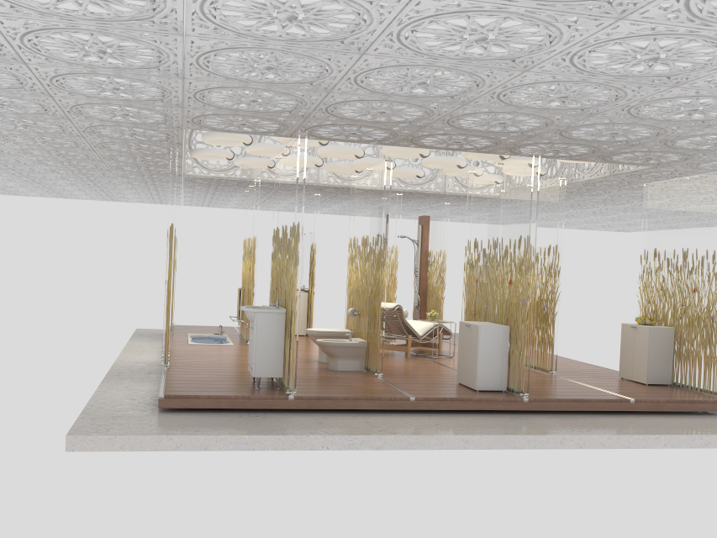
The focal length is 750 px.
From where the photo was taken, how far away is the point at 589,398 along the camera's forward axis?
26.7ft

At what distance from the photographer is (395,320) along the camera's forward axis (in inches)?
434

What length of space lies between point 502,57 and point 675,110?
2.26 metres

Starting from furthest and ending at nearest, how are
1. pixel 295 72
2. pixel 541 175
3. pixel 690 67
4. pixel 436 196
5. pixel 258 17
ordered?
pixel 436 196, pixel 541 175, pixel 295 72, pixel 690 67, pixel 258 17

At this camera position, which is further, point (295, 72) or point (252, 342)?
point (252, 342)

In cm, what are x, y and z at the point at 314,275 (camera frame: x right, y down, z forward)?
(-80, 12, 1358)

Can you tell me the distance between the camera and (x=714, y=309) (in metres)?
8.78

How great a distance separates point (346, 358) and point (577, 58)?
5151 millimetres

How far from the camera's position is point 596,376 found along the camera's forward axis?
32.8 feet

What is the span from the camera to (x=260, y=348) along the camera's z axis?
7597 millimetres

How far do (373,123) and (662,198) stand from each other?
4.34m

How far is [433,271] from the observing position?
47.9 ft

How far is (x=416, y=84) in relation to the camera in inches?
240

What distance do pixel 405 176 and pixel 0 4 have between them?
979 cm

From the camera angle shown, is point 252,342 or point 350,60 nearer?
point 350,60

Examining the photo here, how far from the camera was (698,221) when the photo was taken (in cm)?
912

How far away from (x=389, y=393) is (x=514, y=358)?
4.76 feet

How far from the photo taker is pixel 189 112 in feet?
24.7

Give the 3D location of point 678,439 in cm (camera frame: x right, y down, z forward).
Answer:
(306, 163, 721)

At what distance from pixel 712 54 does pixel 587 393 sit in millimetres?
4439

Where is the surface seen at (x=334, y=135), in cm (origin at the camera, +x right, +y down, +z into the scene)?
(-27, -152, 856)

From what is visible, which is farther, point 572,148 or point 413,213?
point 413,213

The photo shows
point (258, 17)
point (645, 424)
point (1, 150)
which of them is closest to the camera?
point (258, 17)
